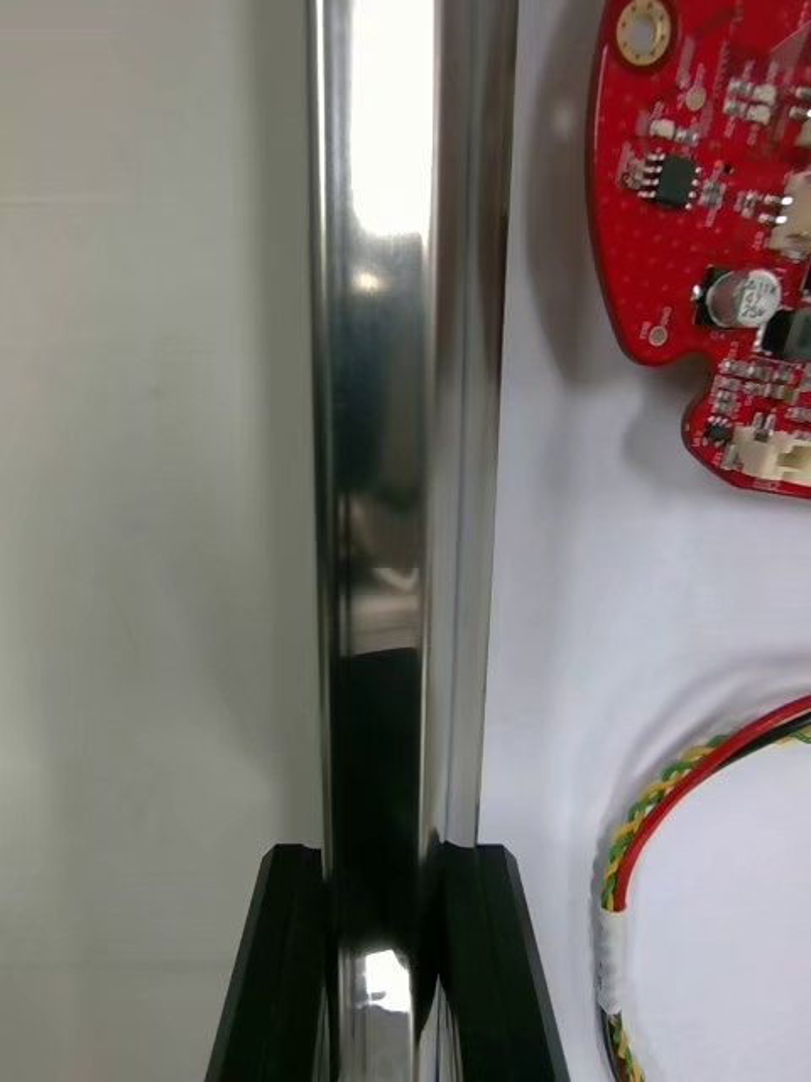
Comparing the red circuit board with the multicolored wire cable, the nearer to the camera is the red circuit board.
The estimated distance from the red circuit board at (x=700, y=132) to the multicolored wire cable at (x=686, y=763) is 4 in.
